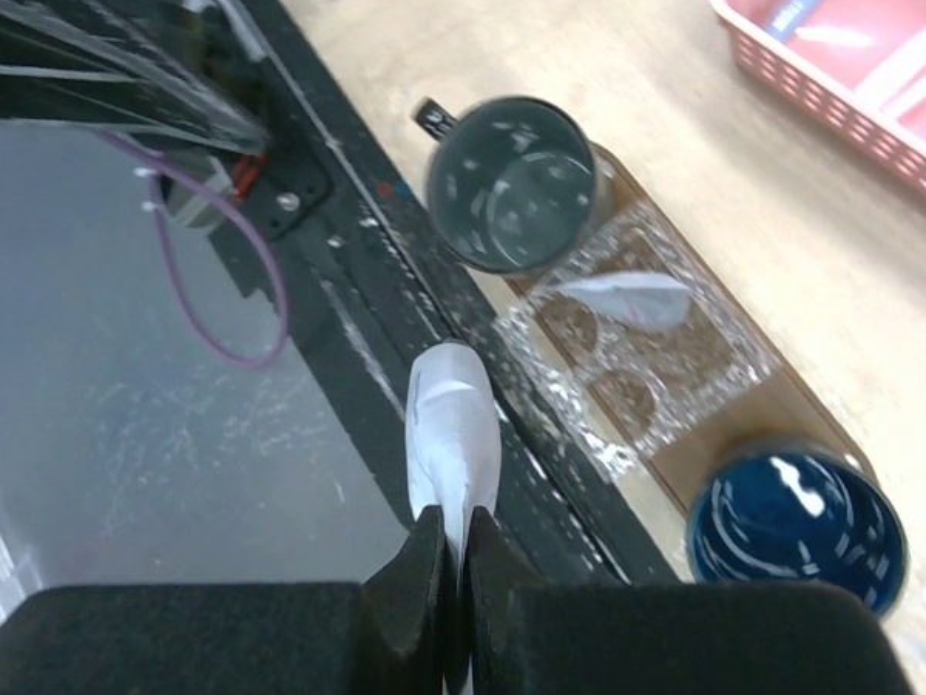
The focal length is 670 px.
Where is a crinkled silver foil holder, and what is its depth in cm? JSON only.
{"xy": [741, 365], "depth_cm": 30.3}
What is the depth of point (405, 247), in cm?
49.2
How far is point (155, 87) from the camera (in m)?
0.167
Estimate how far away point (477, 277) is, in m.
0.469
